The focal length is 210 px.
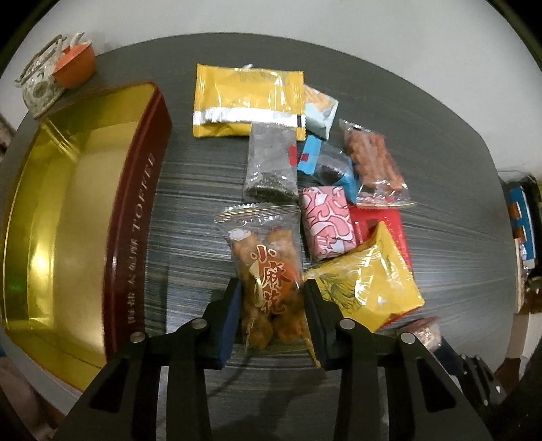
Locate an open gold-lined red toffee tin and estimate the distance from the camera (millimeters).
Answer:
[136, 217], 117 millimeters

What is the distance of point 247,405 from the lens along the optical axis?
0.375 ft

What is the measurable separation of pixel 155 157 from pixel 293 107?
12.5cm

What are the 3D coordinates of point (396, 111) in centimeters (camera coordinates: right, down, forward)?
(18.3, -17.1, 22.8)

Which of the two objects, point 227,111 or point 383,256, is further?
point 227,111

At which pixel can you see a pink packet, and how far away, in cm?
(327, 227), 13.2 cm

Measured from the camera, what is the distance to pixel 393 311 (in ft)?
0.377

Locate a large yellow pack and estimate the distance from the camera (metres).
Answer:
[247,98], 0.151 metres

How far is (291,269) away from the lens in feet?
0.380

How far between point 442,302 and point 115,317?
0.936ft

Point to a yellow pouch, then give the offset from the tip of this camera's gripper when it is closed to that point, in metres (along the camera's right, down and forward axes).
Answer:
[366, 282], offset (0.062, 0.000, -0.008)

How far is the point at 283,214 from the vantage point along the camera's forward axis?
133 millimetres

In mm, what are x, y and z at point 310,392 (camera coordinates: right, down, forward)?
(30, 126, 123)

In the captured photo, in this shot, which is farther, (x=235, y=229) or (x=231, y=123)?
(x=231, y=123)

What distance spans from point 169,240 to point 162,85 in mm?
193

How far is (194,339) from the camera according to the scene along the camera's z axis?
6.6 centimetres

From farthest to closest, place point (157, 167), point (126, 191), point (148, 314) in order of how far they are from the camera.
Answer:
point (157, 167), point (148, 314), point (126, 191)

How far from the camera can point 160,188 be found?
0.489 ft

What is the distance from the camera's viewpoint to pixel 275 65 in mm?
213

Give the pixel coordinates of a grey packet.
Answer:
(271, 166)

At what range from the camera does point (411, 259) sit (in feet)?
0.543

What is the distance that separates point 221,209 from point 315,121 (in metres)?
0.114
